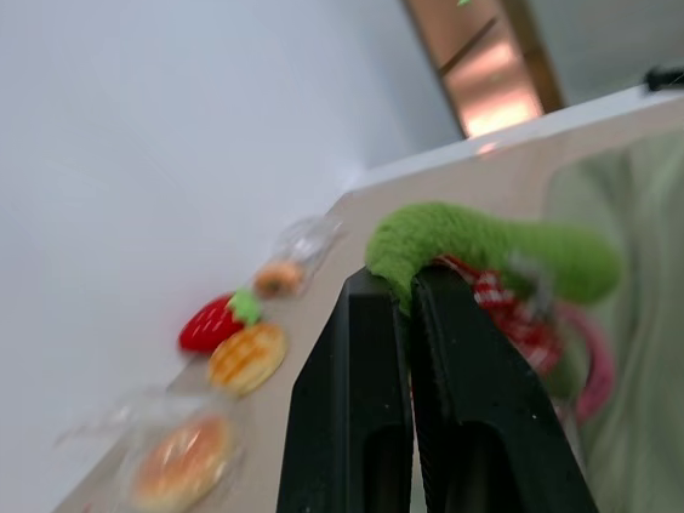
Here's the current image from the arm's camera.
What distance separates the green plush keychain at pixel (485, 249) from the camera in mm? Leave out the unit. 98
depth from camera for the spot at (204, 355)
Give it in mm. Leave out the unit. 602
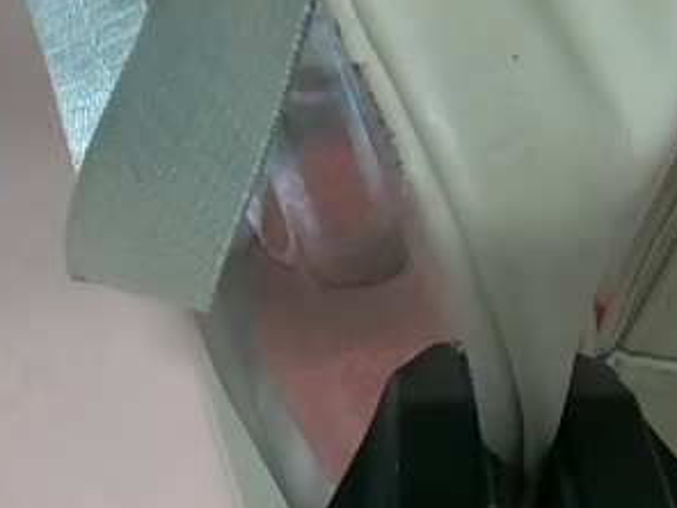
What distance separates the spot at (106, 193) from the camera in mm? Leave out the unit. 118
depth from camera for the spot at (504, 168)
Give it in mm. Leave out the unit. 71
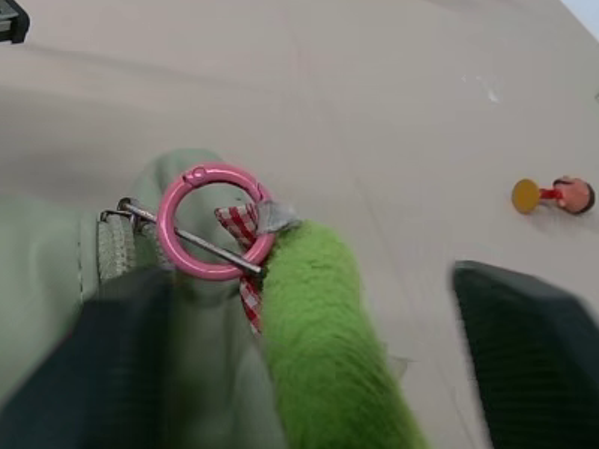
What distance separates the lime-green plush keychain at pixel (346, 406) from the camera in mm? Leave out the unit. 86
depth from camera for the spot at (484, 330)
Give it in mm. Leave out the unit. 95
